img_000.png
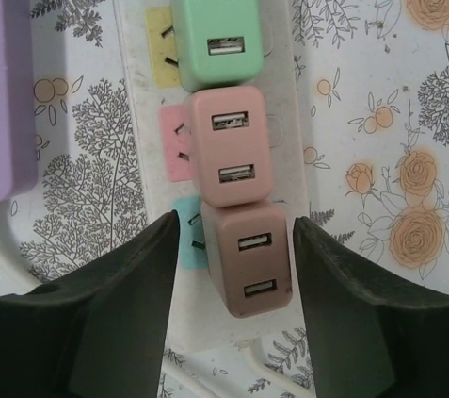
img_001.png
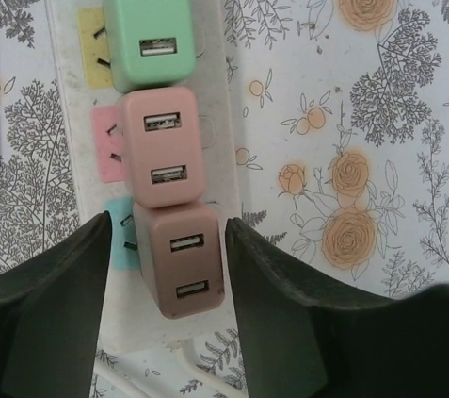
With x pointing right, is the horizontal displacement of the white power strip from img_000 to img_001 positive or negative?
negative

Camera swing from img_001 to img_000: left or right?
left

